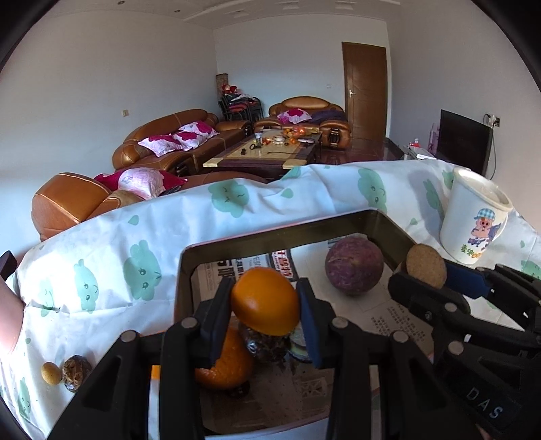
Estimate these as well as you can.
### How far away does the point at (136, 320) sit from the point where this was shot?
A: 23 centimeters B: 11 centimeters C: 33 centimeters D: 16 centimeters
D

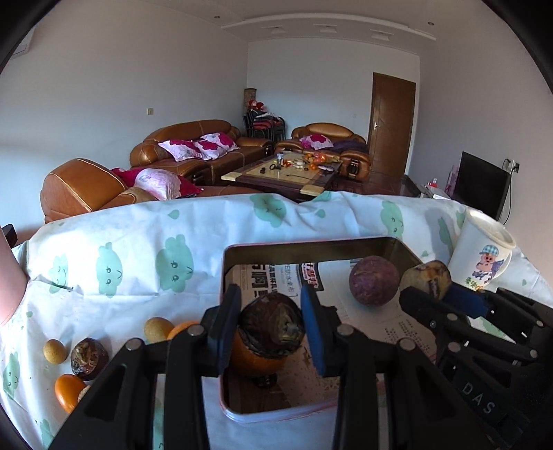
### How far away does the point at (387, 277) sit from the point where this was shot?
A: 5 centimeters B: 17 centimeters C: 9 centimeters D: 32 centimeters
B

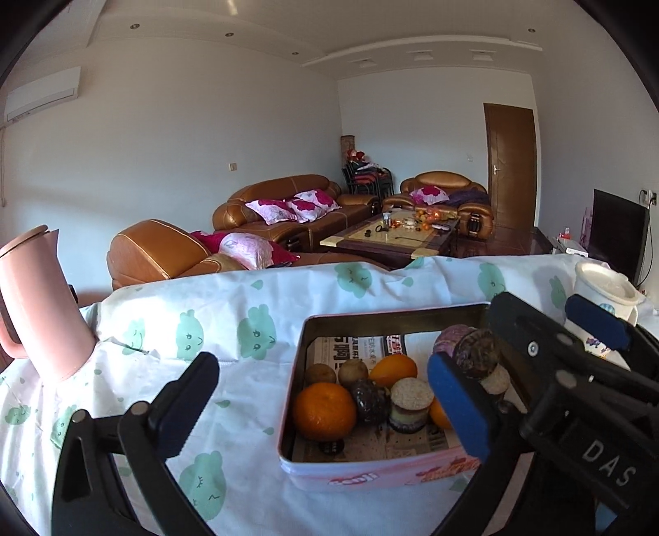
### How far away does the point at (417, 421) sit from the point where this was shot?
A: 6 centimeters B: 25 centimeters C: 9 centimeters D: 15 centimeters
D

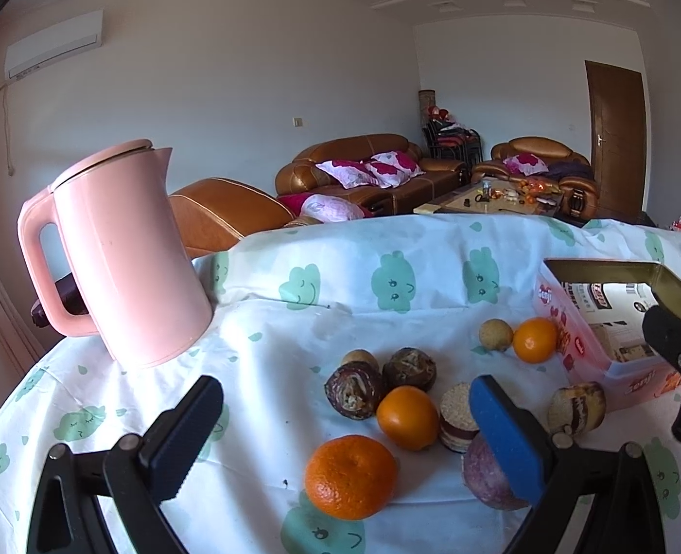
### How far away does the point at (308, 438) sit from the point where this was shot?
A: 8 centimeters B: 17 centimeters C: 35 centimeters
B

